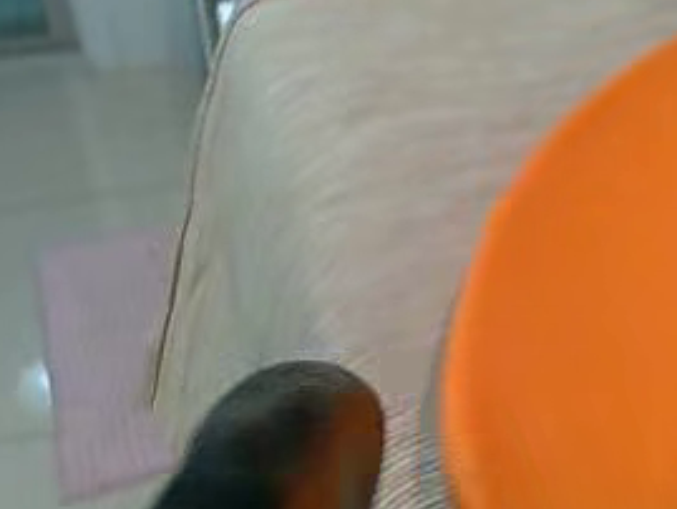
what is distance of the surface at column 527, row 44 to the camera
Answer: 25.8 cm or so.
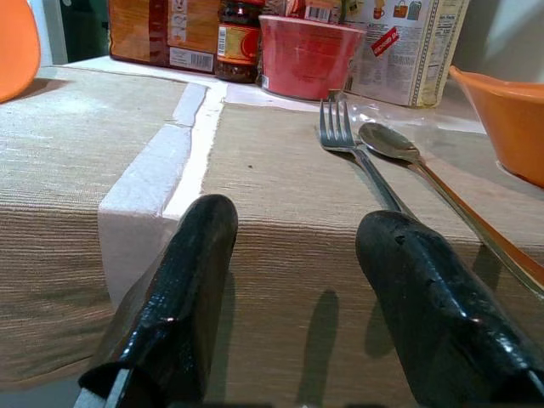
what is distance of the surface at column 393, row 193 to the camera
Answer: 17.8 cm or so.
